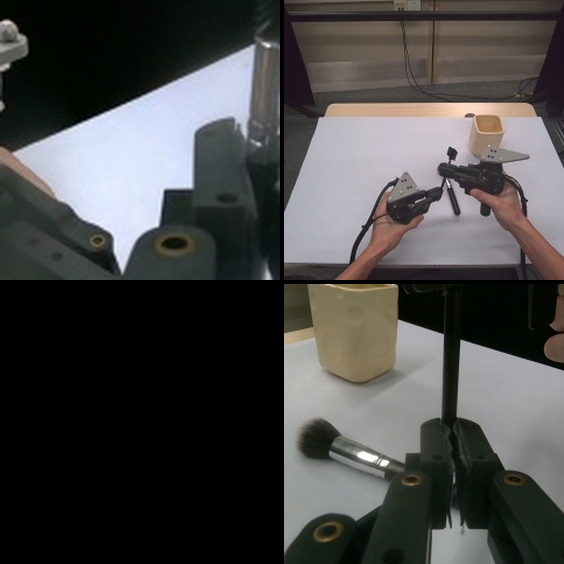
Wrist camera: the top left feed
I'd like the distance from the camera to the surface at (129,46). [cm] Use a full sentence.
Measured from the camera, the surface at (129,46) is 128.1 cm away.
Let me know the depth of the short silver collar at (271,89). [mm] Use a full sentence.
The short silver collar at (271,89) appears at a camera distance of 77 mm.
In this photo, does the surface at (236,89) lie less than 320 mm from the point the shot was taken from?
No.
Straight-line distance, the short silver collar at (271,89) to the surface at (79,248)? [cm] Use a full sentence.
A string stretched from the short silver collar at (271,89) to the surface at (79,248) would measure 10.8 cm.
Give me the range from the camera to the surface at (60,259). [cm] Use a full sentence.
The surface at (60,259) has a depth from the camera of 16.2 cm.
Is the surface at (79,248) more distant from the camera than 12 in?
No.
